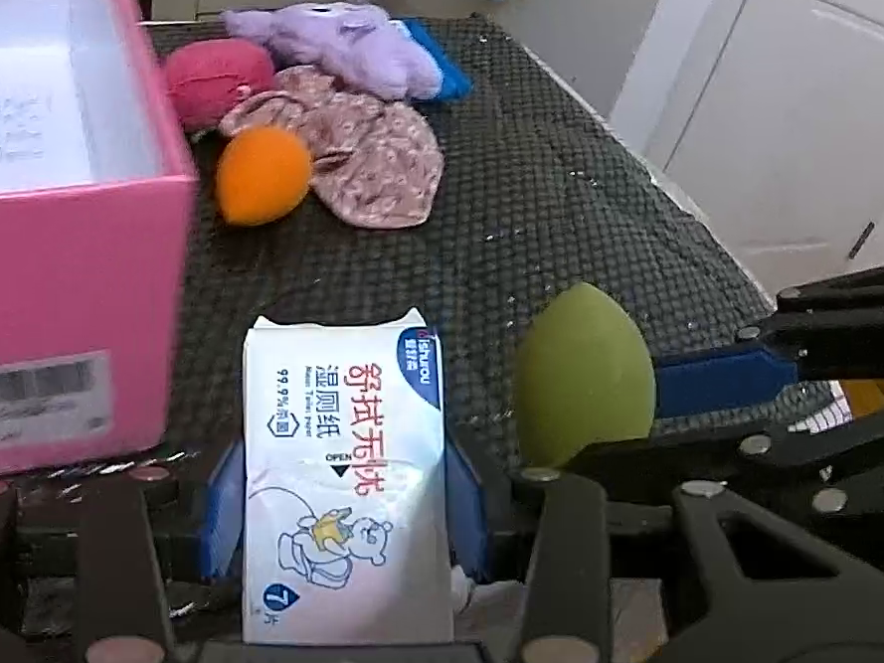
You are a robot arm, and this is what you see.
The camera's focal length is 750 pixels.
**the orange ball near (x=265, y=167) broader than 0.02 m**
yes

**What's the 3D distance the purple plush near (x=353, y=42) to the pink ball near (x=209, y=78)?**
0.078 m

**Which of the purple plush and the orange ball near (x=265, y=167) is at the front, depth-wise?**
the orange ball

